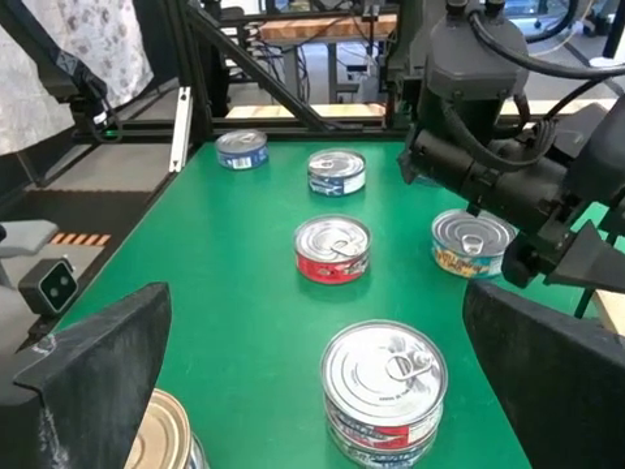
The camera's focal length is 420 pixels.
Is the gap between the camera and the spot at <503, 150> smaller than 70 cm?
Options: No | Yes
Yes
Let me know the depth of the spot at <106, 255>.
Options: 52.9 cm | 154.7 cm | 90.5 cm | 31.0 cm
52.9 cm
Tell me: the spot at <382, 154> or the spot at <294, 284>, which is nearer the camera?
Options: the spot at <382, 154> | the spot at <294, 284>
the spot at <294, 284>
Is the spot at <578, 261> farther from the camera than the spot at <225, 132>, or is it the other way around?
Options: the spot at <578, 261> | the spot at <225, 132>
the spot at <225, 132>
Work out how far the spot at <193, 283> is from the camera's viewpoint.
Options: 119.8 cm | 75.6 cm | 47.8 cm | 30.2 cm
47.8 cm
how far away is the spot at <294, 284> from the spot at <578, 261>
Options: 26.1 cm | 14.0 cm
26.1 cm
